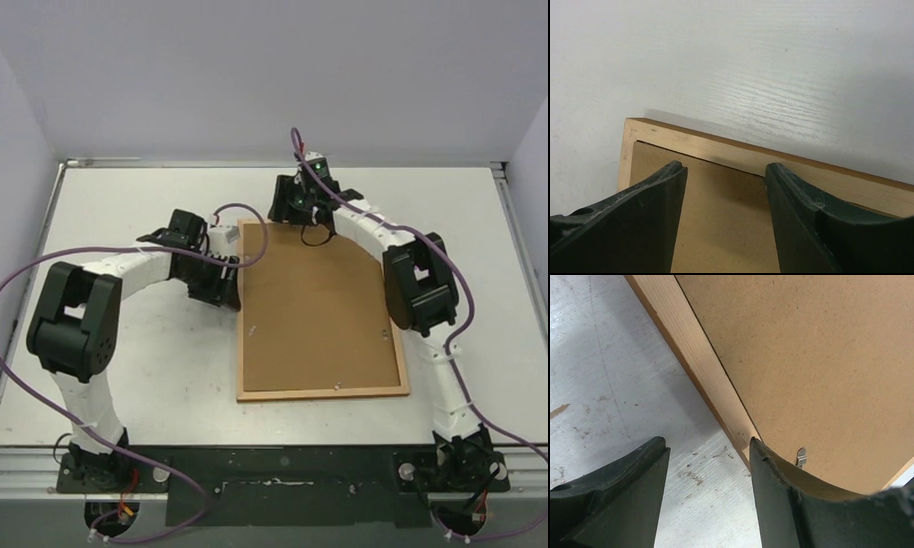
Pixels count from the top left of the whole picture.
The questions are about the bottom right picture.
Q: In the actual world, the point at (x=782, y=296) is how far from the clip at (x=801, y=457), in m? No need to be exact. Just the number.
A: 0.11
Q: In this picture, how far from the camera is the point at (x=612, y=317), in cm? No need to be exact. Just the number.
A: 11
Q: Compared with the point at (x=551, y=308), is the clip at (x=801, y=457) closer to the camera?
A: No.
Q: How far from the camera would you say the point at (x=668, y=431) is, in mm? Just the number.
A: 148
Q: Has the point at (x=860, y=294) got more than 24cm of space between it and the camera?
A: No.
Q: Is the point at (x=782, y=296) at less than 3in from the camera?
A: No.
